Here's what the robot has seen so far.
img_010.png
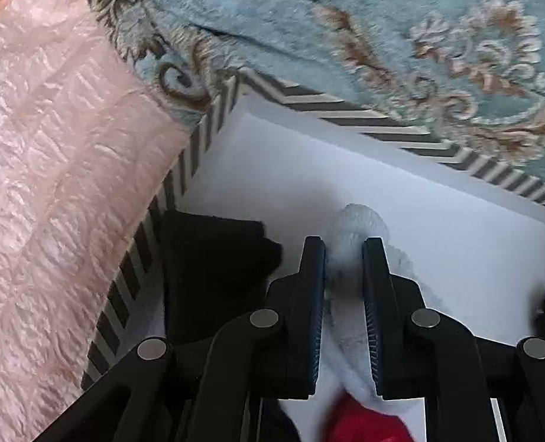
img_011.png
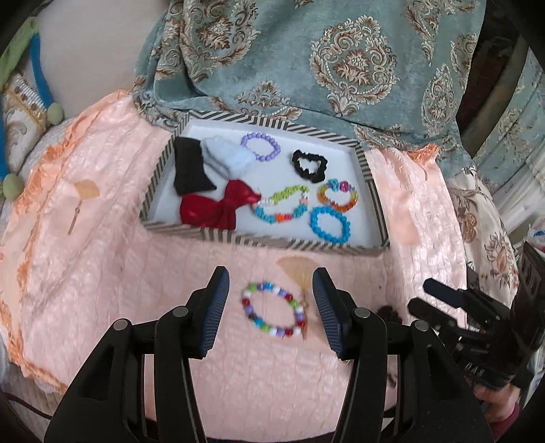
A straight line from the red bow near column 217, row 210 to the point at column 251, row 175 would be 9.4 cm long.
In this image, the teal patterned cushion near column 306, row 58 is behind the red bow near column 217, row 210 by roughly 7.8 cm.
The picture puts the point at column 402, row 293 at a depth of 24.9 cm.
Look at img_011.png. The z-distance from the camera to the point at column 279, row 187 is 31.3 cm.
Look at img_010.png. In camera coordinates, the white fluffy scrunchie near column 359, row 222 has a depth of 13.1 cm.
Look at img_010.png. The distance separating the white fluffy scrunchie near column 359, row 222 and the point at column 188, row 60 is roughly 14.1 cm.
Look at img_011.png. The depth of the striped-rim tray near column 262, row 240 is 24.1 cm.
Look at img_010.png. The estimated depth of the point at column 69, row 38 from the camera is 20.7 cm.
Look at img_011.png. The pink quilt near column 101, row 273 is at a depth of 17.6 cm.
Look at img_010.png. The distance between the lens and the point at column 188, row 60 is 19.6 cm.
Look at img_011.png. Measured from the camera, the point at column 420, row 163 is 44.9 cm away.
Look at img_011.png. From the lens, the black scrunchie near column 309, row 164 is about 35.2 cm away.
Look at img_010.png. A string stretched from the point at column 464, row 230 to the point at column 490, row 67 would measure 10.8 cm.
